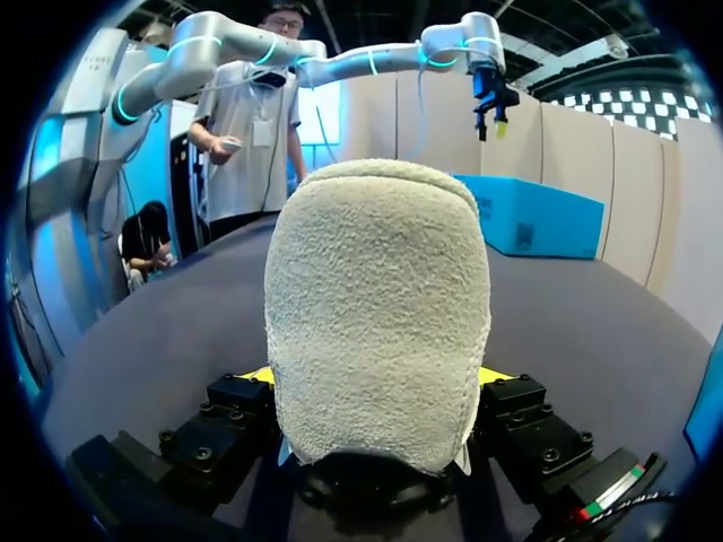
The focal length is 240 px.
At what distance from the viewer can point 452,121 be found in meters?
1.50

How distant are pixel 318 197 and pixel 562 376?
7.73 inches

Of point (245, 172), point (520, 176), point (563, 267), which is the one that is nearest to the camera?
point (563, 267)

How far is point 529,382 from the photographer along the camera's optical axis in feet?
0.23

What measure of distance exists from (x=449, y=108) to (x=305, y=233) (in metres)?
2.02

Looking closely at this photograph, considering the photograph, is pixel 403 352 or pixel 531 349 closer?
pixel 403 352

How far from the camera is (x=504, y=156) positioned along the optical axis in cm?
156.8

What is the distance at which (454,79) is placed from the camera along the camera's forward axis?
1.34 meters

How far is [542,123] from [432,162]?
1.29m

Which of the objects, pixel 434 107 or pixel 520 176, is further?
pixel 520 176

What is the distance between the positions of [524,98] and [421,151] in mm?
1197

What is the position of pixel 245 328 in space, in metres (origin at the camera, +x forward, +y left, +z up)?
(0.190, 0.120, -0.046)

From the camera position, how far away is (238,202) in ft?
2.42

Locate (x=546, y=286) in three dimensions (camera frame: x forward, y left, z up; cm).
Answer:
(27.1, -23.4, -1.2)

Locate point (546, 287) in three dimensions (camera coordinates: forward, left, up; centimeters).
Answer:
(26.9, -23.2, -1.3)

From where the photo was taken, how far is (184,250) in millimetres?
1986

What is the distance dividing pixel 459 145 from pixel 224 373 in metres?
1.95

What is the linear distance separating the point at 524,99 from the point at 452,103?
2.535 ft

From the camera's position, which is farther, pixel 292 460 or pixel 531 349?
pixel 531 349

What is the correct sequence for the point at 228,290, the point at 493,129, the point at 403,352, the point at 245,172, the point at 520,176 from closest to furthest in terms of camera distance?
1. the point at 403,352
2. the point at 228,290
3. the point at 245,172
4. the point at 493,129
5. the point at 520,176

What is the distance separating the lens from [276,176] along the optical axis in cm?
83.1

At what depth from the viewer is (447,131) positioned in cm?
154.5

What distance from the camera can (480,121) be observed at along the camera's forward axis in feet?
1.52
